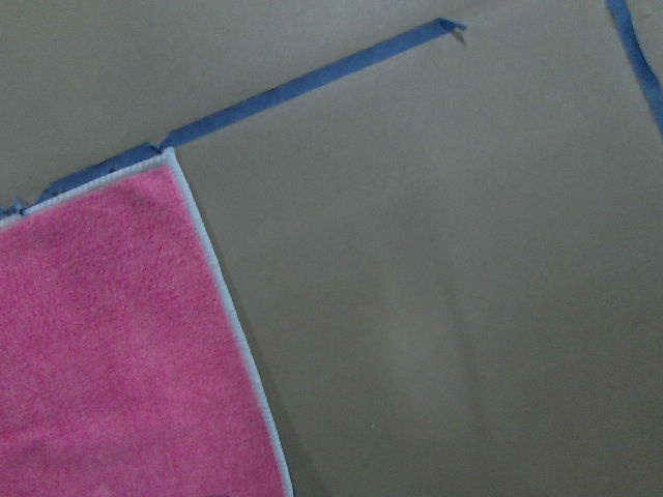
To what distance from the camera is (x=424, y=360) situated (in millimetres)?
265

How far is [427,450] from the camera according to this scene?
0.265 m

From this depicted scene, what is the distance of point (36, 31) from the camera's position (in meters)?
0.283

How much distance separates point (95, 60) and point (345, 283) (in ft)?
0.642

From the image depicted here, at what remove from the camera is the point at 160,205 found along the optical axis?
0.271 m

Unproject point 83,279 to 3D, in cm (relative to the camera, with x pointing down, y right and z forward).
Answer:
(1.8, -14.3, 27.5)

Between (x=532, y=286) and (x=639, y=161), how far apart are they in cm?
8.9

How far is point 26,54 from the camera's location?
0.930 feet

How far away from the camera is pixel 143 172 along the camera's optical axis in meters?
0.274

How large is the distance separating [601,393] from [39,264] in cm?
32.3

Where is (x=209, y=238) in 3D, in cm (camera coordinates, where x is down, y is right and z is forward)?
(-0.5, -7.1, 27.4)

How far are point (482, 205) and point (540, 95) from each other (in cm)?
6.8

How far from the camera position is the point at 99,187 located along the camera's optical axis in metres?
0.276

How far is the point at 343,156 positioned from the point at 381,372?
0.402 ft

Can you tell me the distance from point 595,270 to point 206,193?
0.719 feet

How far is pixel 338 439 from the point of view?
0.878 feet

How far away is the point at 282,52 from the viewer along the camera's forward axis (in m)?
0.272

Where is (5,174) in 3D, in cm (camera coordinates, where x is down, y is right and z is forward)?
(-4.3, -19.4, 28.3)
